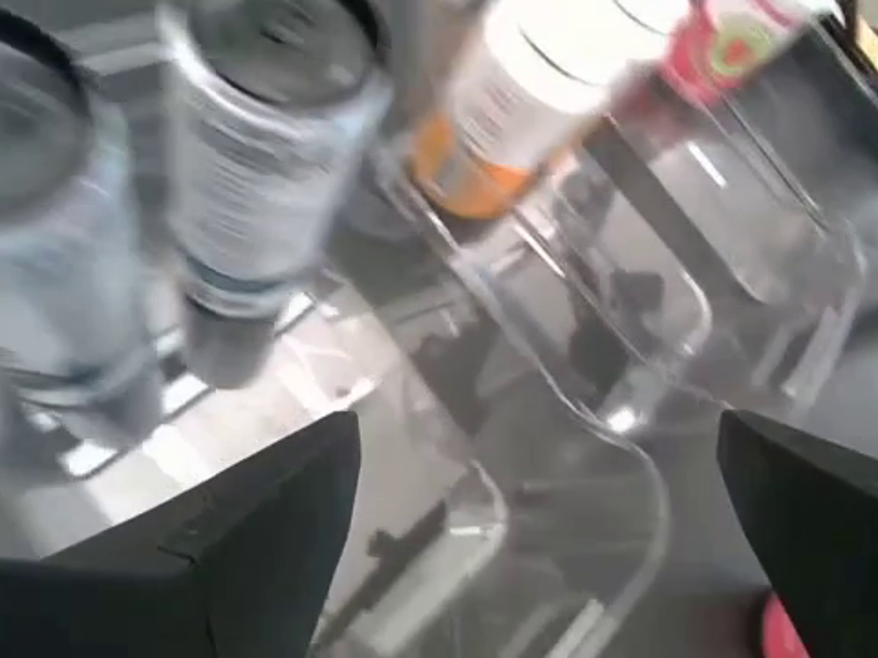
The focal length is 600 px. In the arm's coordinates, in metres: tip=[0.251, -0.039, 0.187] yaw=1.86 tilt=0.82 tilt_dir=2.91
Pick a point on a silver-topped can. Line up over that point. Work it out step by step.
Silver-topped can: at (26, 147)
Where the gripper would land: (305, 502)
Offset right in the picture: about -0.096 m
Offset up in the picture: about 0.058 m
Picture right, in the arm's axes = (cos(yaw), sin(yaw)) = (cos(1.86), sin(1.86)) = (-0.285, 0.958)
Picture up, in the arm's axes = (-sin(yaw), cos(yaw)) = (-0.958, -0.285)
Move = offset right * picture right + offset up * picture up = -0.096 * (-0.285, 0.958) + 0.058 * (-0.958, -0.285) = (-0.028, -0.108) m
Goal = tip + move = (0.251, -0.039) + (-0.028, -0.108) = (0.223, -0.147) m
Length of the move = sqrt((-0.028)^2 + (-0.108)^2) = 0.112 m
Already lined up (within 0.02 m)? 0.112 >= 0.02, so no
